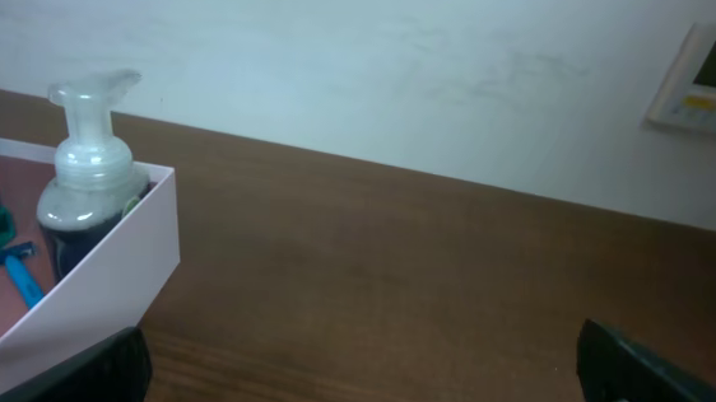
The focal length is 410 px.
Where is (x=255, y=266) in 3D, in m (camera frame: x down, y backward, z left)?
(0.060, -0.379, 0.094)

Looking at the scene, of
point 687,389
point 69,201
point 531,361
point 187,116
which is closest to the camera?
point 687,389

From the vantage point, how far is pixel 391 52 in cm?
56.3

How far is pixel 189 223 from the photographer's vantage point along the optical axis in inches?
16.55

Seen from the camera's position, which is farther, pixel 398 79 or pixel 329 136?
pixel 329 136

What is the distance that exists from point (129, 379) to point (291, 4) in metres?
0.554

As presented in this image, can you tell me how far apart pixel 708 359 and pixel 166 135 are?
2.221 ft

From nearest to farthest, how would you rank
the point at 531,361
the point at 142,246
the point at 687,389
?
the point at 687,389
the point at 142,246
the point at 531,361

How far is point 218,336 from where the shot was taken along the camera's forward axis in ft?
0.998

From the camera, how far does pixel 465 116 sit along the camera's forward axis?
0.593m

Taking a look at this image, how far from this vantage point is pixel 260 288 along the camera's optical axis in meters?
0.356

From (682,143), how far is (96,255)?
702mm

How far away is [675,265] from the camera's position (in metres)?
0.519

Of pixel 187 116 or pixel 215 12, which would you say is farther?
pixel 187 116

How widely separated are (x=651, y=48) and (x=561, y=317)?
1.244 ft

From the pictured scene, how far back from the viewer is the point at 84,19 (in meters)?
0.578

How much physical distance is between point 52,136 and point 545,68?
0.660 meters

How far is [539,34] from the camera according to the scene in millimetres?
534

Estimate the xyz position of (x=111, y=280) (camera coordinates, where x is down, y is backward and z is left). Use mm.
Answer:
(49, -249, 151)

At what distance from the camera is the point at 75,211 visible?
240mm

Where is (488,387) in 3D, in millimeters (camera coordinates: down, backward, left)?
(138, -307, -96)

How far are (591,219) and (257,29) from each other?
538mm

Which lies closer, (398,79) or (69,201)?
(69,201)
